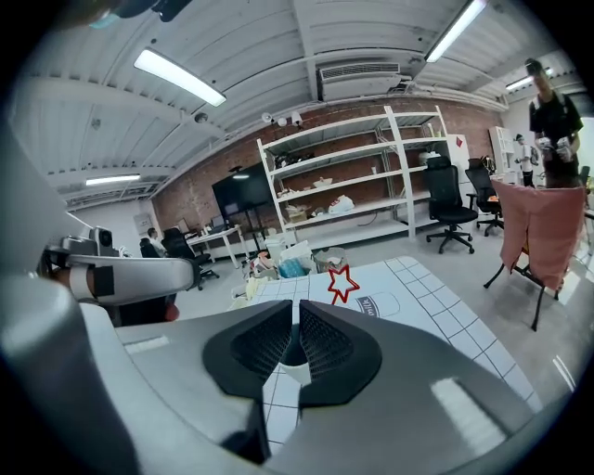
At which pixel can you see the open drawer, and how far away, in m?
Not in view.
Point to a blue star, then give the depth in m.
Not in view.
